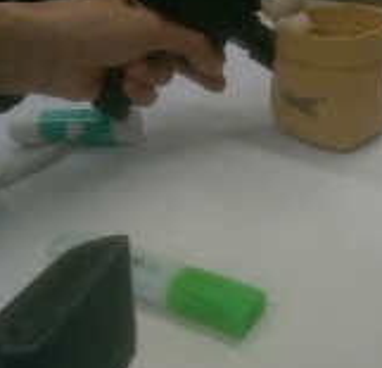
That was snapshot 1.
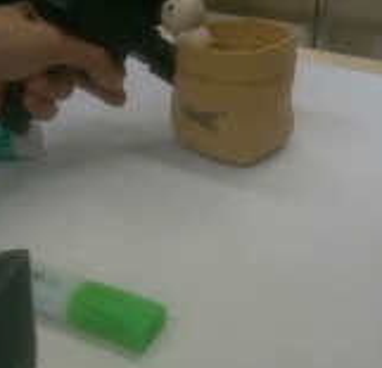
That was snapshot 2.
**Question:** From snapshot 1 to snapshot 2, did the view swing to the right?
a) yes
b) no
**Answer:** a

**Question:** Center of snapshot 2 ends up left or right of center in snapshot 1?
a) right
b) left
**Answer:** a

